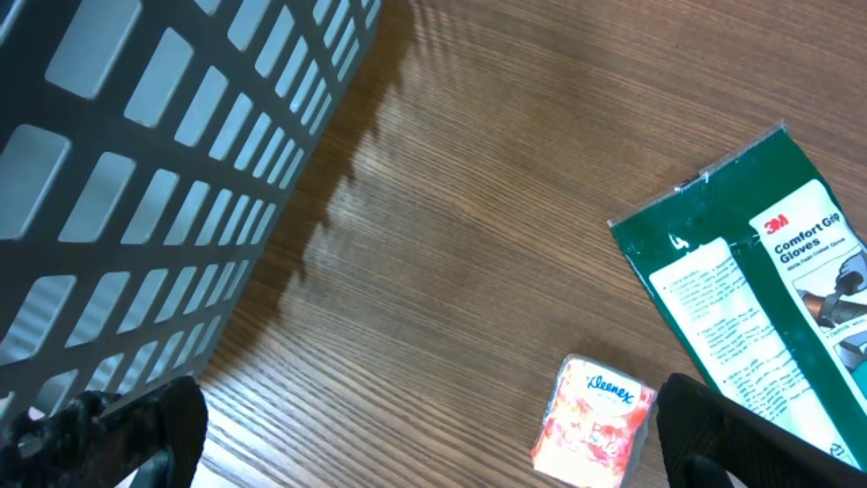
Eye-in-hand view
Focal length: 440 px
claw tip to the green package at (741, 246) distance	10.9 in.
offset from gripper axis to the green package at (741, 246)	Right 7.9 in and down 2.1 in.
